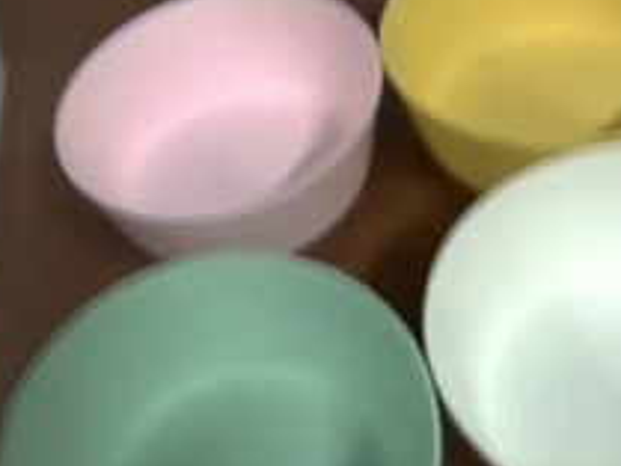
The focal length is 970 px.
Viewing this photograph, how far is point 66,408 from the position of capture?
0.936 feet

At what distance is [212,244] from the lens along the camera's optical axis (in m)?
0.327

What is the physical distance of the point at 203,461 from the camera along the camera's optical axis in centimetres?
30.4

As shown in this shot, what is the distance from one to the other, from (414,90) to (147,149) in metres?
0.110

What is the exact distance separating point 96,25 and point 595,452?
0.999 feet

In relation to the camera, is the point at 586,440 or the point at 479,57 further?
the point at 479,57

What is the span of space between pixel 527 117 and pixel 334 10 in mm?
82

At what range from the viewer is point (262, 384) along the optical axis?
0.314 meters

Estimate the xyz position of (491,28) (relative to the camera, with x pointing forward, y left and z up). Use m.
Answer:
(0.391, -0.071, 0.082)

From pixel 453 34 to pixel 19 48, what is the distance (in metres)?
0.216

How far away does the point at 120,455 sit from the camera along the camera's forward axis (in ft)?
0.998

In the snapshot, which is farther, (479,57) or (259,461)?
(479,57)

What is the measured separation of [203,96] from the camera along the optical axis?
0.399 m

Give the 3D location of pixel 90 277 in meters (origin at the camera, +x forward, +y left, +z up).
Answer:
(0.361, 0.084, -0.017)

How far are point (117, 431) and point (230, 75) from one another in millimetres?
161

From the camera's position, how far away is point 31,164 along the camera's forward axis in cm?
40.6

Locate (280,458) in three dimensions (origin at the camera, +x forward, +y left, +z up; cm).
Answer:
(30.0, 1.0, -6.9)

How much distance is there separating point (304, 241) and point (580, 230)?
9.2cm

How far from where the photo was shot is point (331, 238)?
1.159 ft

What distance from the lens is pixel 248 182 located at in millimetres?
375
